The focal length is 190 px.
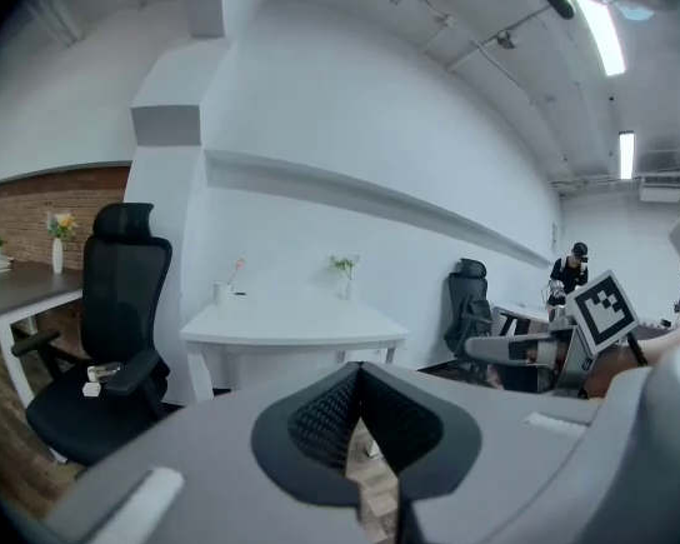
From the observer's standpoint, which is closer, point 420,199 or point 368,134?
point 368,134

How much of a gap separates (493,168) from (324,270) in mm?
2020

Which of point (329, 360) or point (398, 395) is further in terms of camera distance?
point (329, 360)

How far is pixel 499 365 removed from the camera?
164 mm

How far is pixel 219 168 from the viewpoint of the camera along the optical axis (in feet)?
2.99

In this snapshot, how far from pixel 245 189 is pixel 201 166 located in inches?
10.47

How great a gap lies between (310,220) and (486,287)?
173.0 centimetres

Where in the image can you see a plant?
[345,279]

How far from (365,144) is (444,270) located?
1200 millimetres

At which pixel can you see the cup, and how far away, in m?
(223, 290), 0.714 m

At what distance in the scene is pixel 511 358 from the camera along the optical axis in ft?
0.49

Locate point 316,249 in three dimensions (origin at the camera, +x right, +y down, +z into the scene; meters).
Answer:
(-0.142, -0.137, 1.145)

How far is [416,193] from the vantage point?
116.0 centimetres

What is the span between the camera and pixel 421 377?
0.08 meters

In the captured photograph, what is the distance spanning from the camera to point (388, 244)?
1299 millimetres

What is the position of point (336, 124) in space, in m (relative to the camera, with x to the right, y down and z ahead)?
(-0.034, -0.862, 0.934)

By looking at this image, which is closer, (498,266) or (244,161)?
(244,161)

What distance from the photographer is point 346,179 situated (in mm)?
1053

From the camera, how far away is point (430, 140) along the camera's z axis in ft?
3.80
